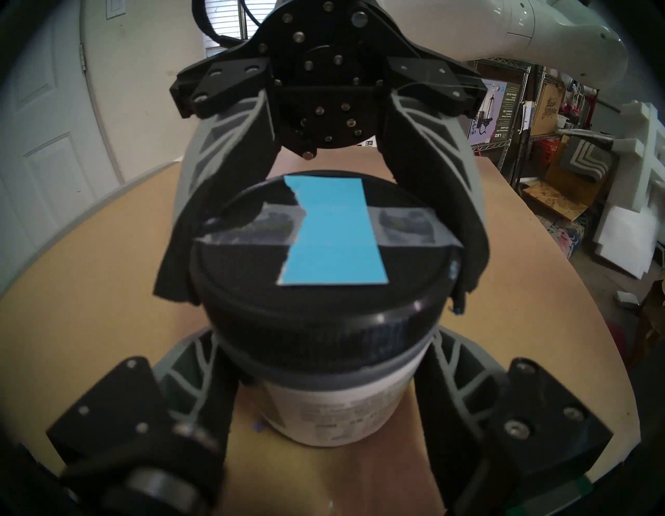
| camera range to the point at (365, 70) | 4.2 inches |
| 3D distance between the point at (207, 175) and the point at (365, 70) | 3.5 inches |
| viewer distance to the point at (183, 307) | 5.7 inches |
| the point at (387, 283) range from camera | 2.2 inches |
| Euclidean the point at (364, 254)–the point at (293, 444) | 3.3 inches |
